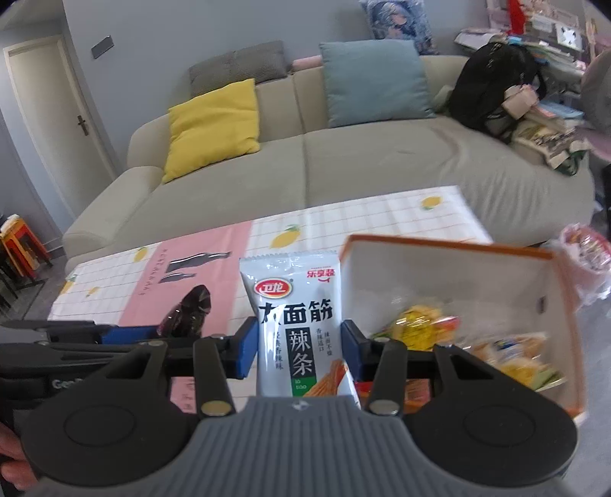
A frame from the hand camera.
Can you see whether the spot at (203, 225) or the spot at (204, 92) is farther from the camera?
the spot at (204, 92)
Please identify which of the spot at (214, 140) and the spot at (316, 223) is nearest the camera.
the spot at (316, 223)
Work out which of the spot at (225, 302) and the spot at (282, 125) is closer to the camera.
the spot at (225, 302)
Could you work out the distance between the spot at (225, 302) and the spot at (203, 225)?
0.335 metres
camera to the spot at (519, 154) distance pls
0.698 metres
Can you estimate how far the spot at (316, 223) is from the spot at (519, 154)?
0.743 metres
